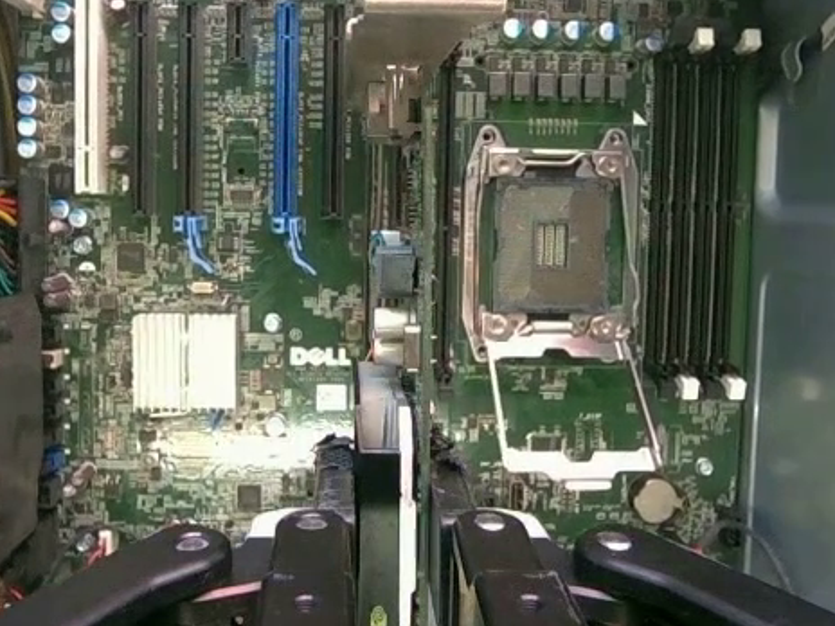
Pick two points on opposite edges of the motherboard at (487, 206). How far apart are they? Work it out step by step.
Actual size ≈ 30.3 cm
Endpoints: (51, 206), (749, 206)
Size in pixels = 749 - 51 = 698 px
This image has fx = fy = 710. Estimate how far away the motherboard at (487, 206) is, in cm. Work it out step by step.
Depth = focal length × actual size / size in pixels = 710 × 30.3 / 698 = 30.8 cm
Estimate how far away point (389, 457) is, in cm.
13.7
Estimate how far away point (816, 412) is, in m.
0.271
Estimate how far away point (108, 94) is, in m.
0.302
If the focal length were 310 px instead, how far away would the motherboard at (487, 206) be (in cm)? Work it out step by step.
Depth = focal length × actual size / size in pixels = 310 × 30.3 / 698 = 13.5 cm
